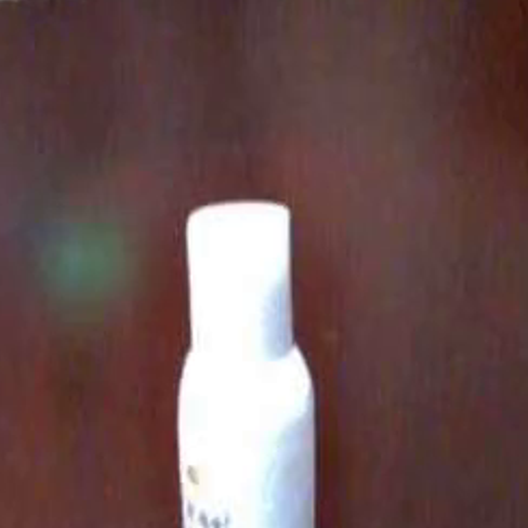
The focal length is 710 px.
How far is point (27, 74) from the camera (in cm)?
41.1
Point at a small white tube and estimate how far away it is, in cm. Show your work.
Location: (247, 425)
Edge pixels: (178, 426), (314, 426)
Size in the image = 314 - 178 = 136 px
True size ≈ 3.9 cm
Depth = focal length · true size / size in the image = 710 · 3.9 / 136 = 20.4 cm
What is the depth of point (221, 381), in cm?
19.7
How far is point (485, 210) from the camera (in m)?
0.450
